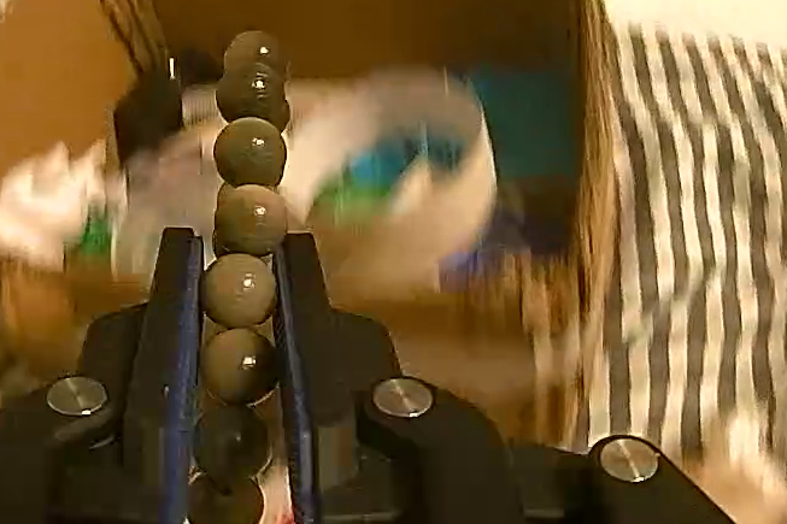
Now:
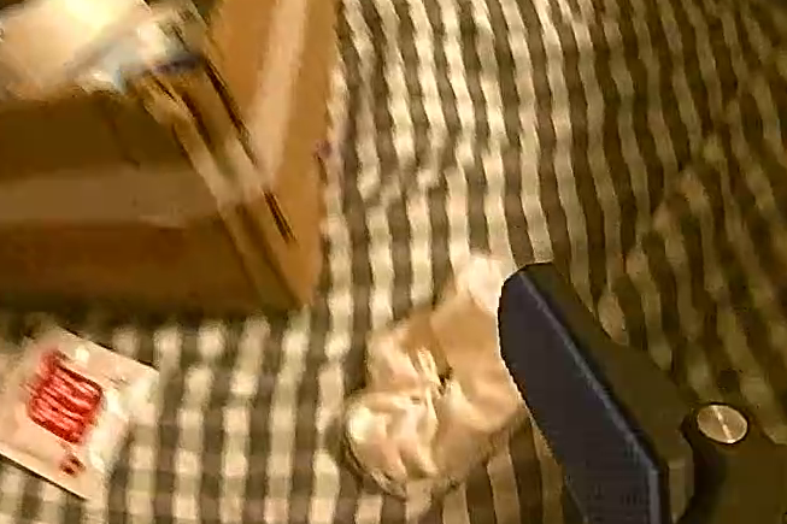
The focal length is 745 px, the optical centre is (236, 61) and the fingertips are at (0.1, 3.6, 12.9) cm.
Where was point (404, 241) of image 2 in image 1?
[662, 384]
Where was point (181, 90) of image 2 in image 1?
[548, 287]
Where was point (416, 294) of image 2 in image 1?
[666, 434]
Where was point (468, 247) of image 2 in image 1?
[717, 391]
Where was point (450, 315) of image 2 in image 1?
[724, 479]
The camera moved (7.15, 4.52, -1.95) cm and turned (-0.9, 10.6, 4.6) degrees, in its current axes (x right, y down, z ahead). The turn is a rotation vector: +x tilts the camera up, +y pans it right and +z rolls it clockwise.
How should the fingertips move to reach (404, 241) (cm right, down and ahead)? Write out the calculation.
Match in image 1: (662, 384)
Lens distortion: too large to triangulate
Depth ≈ 32.3 cm
Right of the camera ≈ 7.6 cm
Down from the camera ≈ 8.1 cm
From the fingertips = (right, down, depth) − fingertips = (7.6, 8.1, 32.3) − (0.1, 3.6, 12.9) = (7.5, 4.5, 19.4) cm
Is that point where the fingertips would close? no
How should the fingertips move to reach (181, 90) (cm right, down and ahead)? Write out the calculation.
Match in image 1: (548, 287)
Lens distortion: too large to triangulate
Depth ≈ 21.9 cm
Right of the camera = (x − centre x) × depth / focal length = (181 − 236) × 21.9 / 745 = -1.6 cm
Down from the camera = (y − centre y) × depth / focal length = (90 − 61) × 21.9 / 745 = 0.9 cm
From the fingertips = (right, down, depth) − fingertips = (-1.6, 0.9, 21.9) − (0.1, 3.6, 12.9) = (-1.7, -2.7, 9.0) cm
Is that point where the fingertips would close? no
